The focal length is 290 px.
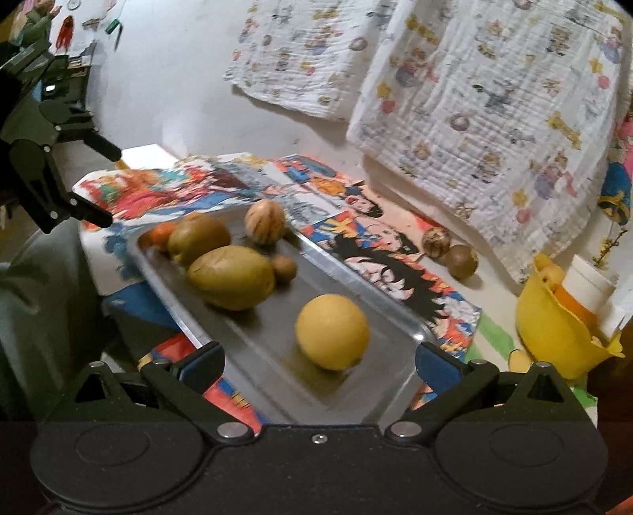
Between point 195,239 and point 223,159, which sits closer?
point 195,239

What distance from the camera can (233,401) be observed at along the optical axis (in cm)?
18.5

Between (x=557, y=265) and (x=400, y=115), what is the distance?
38.5 centimetres

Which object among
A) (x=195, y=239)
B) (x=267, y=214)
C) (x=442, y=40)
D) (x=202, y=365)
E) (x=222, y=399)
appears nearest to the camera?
(x=202, y=365)

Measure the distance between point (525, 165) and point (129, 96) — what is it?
6.649ft

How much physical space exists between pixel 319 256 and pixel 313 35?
1.879 feet

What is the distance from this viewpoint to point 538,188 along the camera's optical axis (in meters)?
0.365

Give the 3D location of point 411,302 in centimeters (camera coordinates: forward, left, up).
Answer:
(34.8, -11.1, -3.6)

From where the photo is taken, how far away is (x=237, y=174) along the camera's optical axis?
1.554 ft

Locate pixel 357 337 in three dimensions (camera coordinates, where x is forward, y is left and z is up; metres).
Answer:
(0.210, -0.027, -0.046)

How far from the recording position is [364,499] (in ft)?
0.119

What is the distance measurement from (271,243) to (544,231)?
0.428 meters

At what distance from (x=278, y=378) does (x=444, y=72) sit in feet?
1.752

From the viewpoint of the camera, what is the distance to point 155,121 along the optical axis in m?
1.151

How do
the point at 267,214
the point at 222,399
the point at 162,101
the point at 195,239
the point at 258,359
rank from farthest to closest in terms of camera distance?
the point at 162,101 > the point at 267,214 > the point at 195,239 > the point at 258,359 > the point at 222,399

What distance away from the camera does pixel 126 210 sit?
31.9 cm

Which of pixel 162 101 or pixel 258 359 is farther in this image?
pixel 162 101

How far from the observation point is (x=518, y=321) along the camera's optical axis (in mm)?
360

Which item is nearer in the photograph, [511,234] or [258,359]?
[258,359]

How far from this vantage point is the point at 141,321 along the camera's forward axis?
0.671ft

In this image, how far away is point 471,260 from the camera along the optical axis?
0.417 meters

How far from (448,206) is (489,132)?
0.157 meters

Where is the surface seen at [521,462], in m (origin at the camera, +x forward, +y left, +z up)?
(0.037, -0.037, -0.035)
